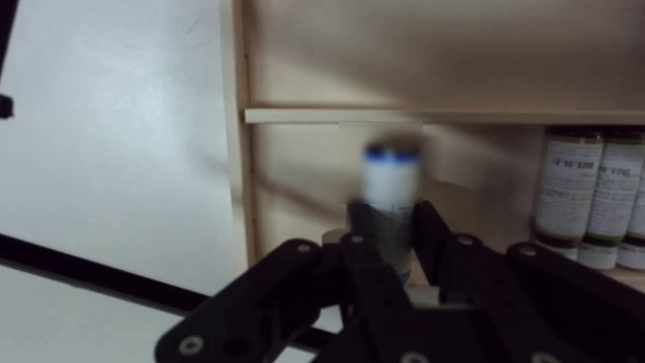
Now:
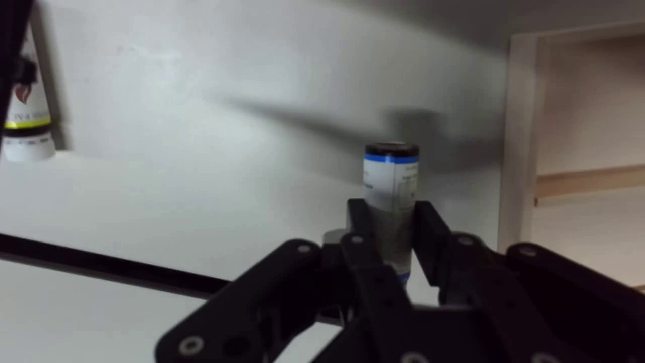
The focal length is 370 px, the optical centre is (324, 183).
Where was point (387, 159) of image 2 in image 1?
moved
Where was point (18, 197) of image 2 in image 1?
out of view
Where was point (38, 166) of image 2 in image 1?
out of view
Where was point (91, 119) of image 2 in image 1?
out of view
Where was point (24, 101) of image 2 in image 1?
out of view
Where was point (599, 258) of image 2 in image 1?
hidden
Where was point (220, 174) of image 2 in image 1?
out of view
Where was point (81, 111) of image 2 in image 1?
out of view
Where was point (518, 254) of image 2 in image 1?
on the gripper
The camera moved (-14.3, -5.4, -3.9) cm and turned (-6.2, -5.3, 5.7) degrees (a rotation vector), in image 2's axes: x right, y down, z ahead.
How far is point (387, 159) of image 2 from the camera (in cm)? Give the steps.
Match in image 1: it moved, so can't triangulate
Depth by eye ≈ 16.0 cm
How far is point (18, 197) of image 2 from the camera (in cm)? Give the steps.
Match in image 1: out of view, so can't triangulate
Depth by eye ≈ 22.7 cm
